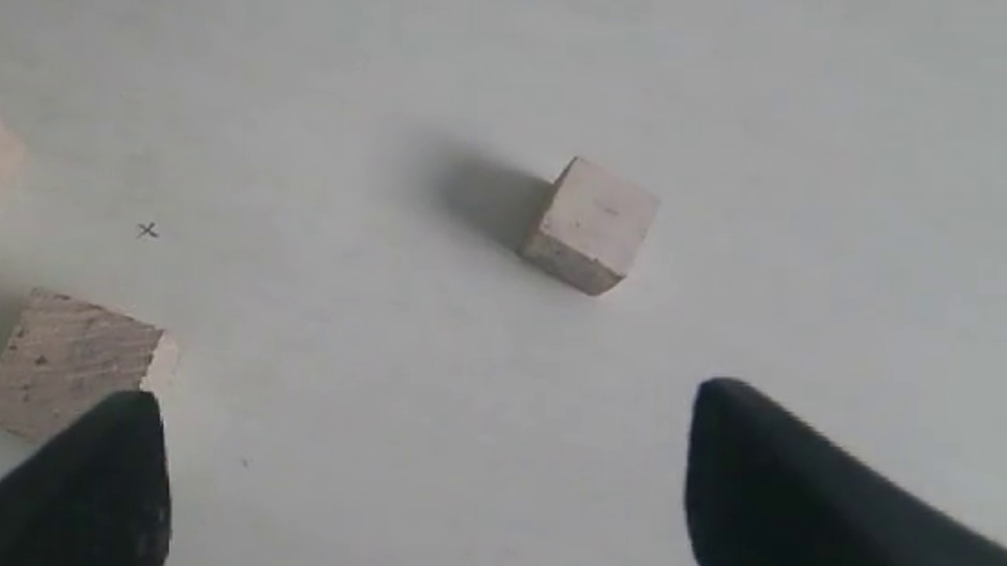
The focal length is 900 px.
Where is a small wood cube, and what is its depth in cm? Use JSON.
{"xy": [588, 236], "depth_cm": 36.6}
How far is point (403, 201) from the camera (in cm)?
40.2
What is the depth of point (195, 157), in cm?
39.8
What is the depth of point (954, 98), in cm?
45.2
